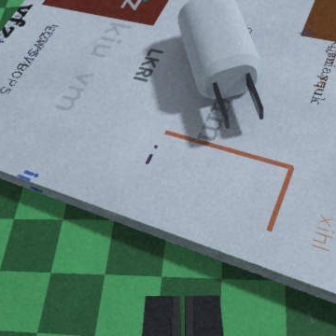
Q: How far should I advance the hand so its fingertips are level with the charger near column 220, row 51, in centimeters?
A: 8.7
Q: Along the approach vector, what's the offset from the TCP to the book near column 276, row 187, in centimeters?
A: 5.7
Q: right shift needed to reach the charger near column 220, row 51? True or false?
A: true
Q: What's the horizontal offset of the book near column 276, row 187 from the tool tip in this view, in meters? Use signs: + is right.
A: 0.033
